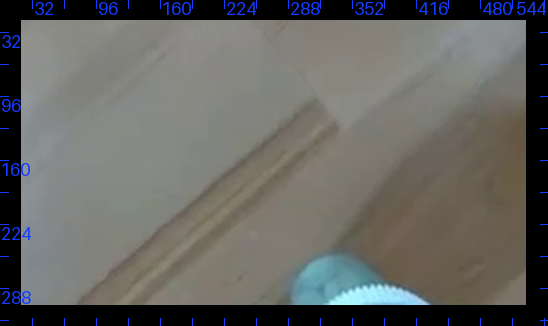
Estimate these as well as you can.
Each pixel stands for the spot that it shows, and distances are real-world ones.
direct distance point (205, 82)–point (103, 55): 0.024 m
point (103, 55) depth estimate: 0.151 m
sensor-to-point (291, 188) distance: 0.152 m
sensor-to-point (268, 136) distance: 0.152 m
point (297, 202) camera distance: 0.152 m
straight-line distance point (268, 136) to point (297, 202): 0.017 m
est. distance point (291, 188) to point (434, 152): 0.036 m
